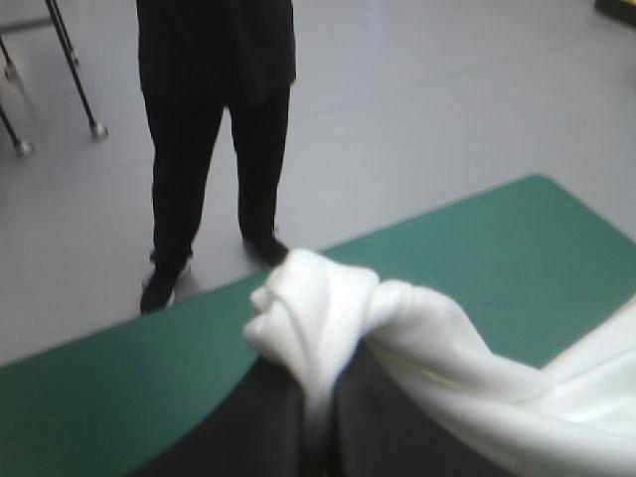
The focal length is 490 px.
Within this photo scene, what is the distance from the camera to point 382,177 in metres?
2.22

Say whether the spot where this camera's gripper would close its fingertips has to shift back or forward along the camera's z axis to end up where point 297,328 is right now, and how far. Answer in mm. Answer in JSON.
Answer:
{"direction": "back", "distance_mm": 29}

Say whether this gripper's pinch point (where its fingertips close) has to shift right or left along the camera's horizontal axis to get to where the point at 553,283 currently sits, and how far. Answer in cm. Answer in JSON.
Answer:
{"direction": "right", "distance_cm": 36.3}

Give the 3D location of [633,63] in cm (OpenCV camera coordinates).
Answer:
(193.4, -91.6, 300.5)

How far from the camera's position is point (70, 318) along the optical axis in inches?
66.99

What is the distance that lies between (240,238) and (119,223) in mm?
516

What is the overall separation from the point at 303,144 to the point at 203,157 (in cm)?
109.1

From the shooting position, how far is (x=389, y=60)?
10.073 feet

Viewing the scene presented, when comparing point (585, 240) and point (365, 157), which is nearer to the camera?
point (585, 240)

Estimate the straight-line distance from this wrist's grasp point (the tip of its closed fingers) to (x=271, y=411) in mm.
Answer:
47

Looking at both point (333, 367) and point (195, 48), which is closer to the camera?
point (333, 367)

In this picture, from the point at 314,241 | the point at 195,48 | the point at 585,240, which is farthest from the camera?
the point at 314,241

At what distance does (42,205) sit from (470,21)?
2942 millimetres

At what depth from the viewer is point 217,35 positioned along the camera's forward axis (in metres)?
1.06

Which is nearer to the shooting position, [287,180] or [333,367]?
[333,367]

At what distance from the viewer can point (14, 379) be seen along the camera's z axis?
0.66m

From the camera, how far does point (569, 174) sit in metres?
2.23

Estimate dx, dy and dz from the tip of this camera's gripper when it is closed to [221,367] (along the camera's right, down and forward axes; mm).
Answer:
(-127, 175, 545)

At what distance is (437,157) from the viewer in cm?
232.3

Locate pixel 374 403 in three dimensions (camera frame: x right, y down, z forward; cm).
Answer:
(0.9, 3.0, 7.7)

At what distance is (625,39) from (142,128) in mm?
3093

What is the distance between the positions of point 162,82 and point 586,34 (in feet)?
10.46

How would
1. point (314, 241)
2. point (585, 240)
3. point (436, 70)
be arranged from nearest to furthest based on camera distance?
point (585, 240) < point (314, 241) < point (436, 70)

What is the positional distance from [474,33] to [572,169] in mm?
1484

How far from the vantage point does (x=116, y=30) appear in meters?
3.46

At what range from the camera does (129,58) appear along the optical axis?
10.337 feet

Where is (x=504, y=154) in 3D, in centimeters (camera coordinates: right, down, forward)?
(90.1, -28.2, 234.0)
